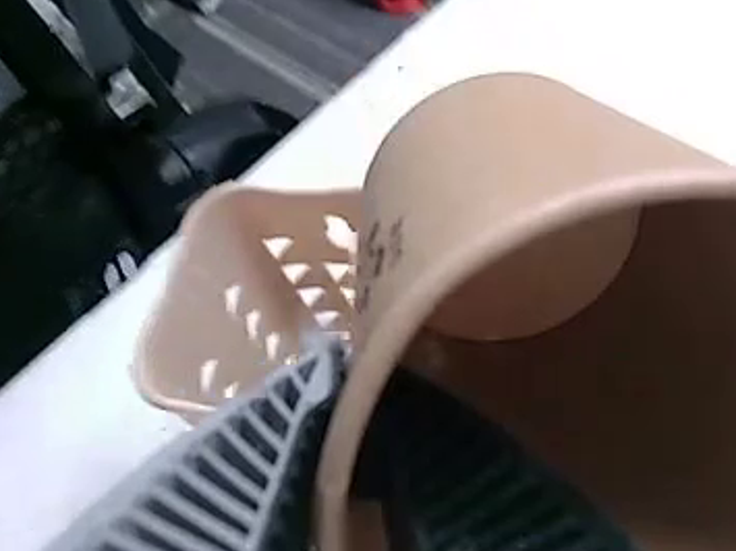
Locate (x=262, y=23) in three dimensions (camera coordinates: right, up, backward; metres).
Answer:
(-0.173, 0.411, -1.512)

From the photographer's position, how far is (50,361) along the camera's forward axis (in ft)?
1.40

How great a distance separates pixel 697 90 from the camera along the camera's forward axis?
0.41 metres

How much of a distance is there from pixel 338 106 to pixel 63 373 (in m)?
0.18

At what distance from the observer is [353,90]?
1.512 feet

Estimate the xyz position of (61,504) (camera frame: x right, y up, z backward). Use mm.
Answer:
(-124, -92, -393)

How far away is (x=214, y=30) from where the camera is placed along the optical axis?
153.9 cm

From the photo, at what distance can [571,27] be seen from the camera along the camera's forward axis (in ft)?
1.45

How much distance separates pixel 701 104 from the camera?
40.5 centimetres

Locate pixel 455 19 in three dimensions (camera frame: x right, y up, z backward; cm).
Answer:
(4.4, 12.9, -46.4)

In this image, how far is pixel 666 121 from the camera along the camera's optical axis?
16.00 inches

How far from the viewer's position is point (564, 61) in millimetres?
435

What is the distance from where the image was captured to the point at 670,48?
0.42 m
